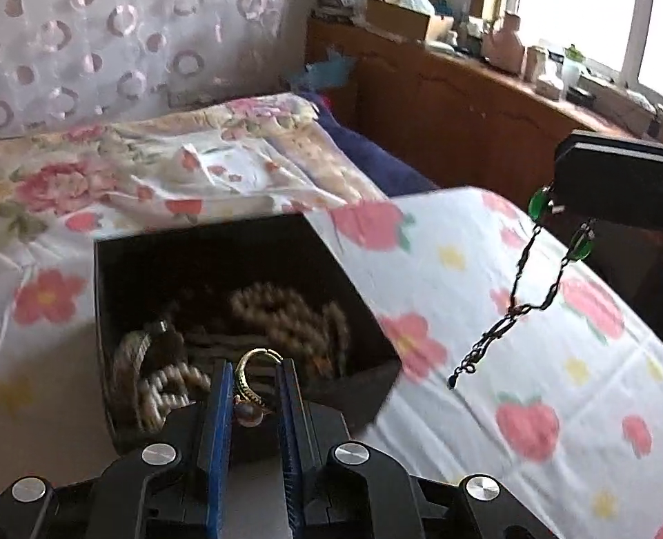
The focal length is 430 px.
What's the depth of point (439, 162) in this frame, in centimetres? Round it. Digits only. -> 160
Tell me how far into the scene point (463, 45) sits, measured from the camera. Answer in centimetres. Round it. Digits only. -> 161
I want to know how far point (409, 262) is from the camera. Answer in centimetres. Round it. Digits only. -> 34
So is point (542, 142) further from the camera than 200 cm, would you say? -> no
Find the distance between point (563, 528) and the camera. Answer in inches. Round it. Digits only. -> 7
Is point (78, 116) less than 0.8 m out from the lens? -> no
